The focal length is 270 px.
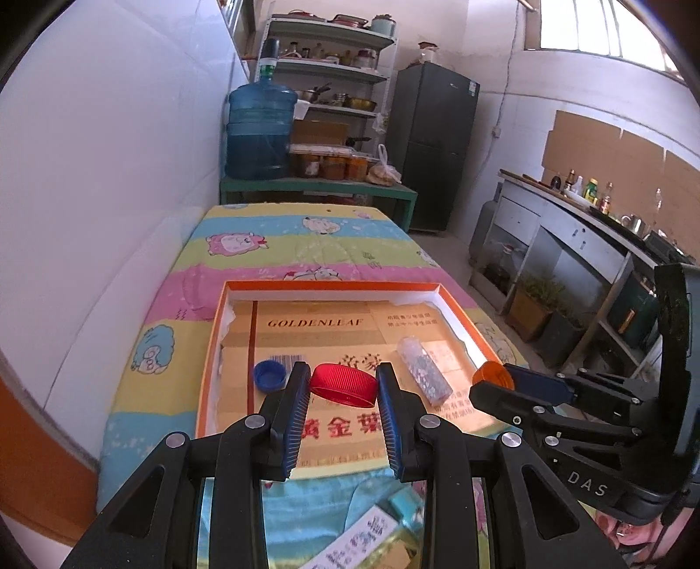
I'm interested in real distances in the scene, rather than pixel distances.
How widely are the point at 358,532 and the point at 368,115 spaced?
7.426 feet

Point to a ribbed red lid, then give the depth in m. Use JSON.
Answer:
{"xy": [344, 385], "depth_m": 0.106}

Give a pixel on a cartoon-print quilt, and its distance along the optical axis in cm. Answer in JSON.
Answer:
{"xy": [306, 237], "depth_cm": 53.4}

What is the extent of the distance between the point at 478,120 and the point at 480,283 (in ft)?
5.12

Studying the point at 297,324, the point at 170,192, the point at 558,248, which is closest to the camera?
the point at 297,324

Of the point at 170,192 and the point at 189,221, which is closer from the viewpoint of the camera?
the point at 170,192

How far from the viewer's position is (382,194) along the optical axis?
105.6 cm

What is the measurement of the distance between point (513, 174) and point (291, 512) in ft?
5.16

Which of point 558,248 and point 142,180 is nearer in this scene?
point 142,180

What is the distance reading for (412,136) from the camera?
1.74 metres

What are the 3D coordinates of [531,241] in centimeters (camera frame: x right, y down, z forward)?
(95.9, -30.2, 112.6)

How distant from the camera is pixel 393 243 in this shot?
578mm

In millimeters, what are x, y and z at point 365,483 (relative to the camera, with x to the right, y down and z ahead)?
(17, 143, 176)

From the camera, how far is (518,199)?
3.770ft

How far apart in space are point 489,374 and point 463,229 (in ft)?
7.85

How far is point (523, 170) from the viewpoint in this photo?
153.8 cm

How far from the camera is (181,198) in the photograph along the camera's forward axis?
437 millimetres

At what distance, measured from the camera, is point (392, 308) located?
14.57 inches

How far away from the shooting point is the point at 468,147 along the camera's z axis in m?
1.99
